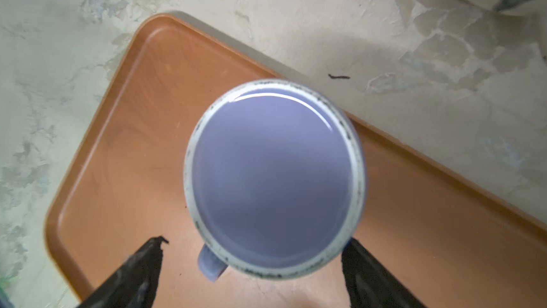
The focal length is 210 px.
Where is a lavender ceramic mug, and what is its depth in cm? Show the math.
Position in the image: (275, 172)
Endpoints: (184, 181), (365, 176)
Apparent span = √((365 - 184)² + (181 - 176)²) = 181 px
Physical span ≈ 7.4 cm
Depth = focal length × physical span / apparent span = 210 × 7.4 / 181 = 8.6 cm
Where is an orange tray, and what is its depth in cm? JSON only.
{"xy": [475, 256], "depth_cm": 12.9}
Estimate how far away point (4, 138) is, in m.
0.293
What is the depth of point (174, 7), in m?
0.221
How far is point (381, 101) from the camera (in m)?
0.155
